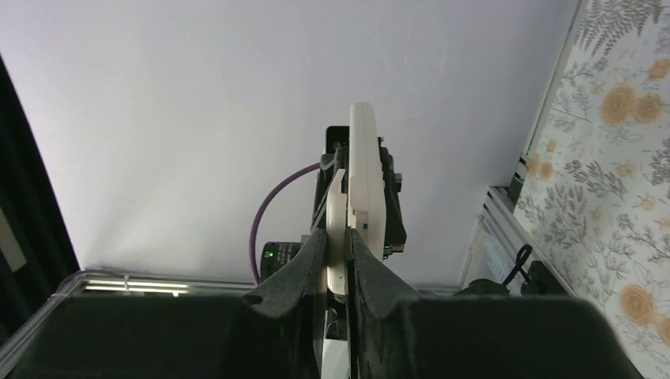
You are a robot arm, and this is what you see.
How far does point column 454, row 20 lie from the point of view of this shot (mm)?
around 543 mm
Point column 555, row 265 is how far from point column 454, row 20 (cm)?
around 40.2 cm
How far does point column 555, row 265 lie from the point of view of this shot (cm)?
around 47.7 cm
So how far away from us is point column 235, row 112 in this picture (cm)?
around 62.4 cm
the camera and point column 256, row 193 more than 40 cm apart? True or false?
true
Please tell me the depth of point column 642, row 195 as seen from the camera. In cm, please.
around 34.9 cm
